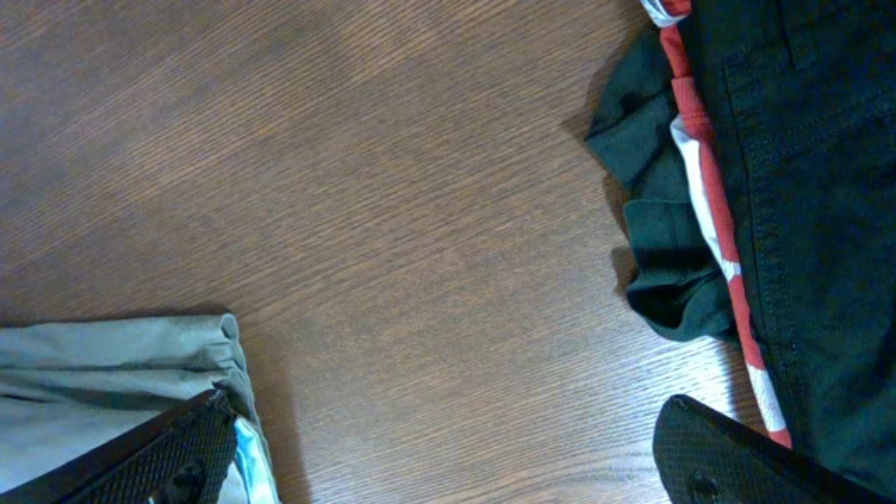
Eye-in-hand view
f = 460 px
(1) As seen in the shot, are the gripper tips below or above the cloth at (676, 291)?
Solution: below
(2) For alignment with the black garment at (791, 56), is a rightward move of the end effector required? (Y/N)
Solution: Y
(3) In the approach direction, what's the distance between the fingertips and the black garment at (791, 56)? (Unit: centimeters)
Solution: 13.9 centimeters
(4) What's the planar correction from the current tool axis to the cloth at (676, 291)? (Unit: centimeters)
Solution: 12.3 centimeters right, 4.8 centimeters down
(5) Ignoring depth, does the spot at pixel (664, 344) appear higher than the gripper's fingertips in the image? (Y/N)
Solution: Y
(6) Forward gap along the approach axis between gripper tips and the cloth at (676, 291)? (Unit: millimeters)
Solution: 138 millimeters
